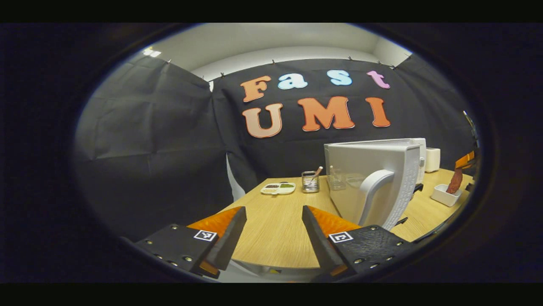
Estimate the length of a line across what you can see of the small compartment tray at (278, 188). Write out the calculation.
True span ≈ 17.8 cm
Edges: (261, 188), (295, 188)
Span in the image = 295 − 261 = 34 px
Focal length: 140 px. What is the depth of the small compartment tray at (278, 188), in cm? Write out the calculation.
Depth = focal length × true span ÷ span in the image = 140 × 17.8 ÷ 34 = 73.3 cm
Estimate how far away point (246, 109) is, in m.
1.124
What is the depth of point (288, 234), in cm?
29.3
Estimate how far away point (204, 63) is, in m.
1.453
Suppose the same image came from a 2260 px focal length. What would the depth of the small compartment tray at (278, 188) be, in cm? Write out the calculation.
Depth = focal length × true span ÷ span in the image = 2260 × 17.8 ÷ 34 = 1183.2 cm
